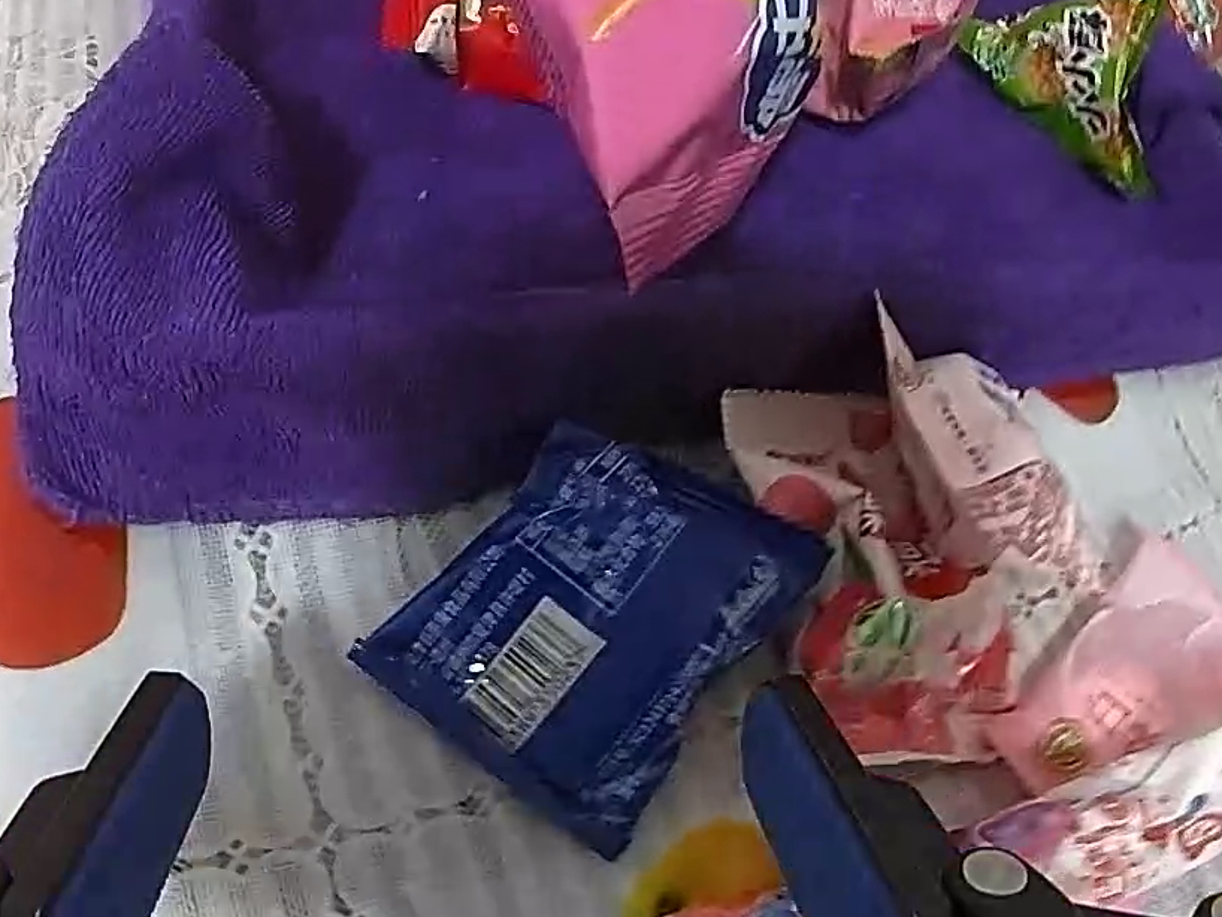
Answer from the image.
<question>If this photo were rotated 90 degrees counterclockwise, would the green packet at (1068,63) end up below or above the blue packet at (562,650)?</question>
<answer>above</answer>
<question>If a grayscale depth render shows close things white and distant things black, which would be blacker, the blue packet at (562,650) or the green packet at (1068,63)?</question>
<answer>the green packet</answer>
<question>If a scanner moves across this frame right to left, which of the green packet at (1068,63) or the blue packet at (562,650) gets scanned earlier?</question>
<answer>the green packet</answer>
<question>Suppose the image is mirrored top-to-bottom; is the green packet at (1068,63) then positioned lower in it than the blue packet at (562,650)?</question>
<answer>yes</answer>
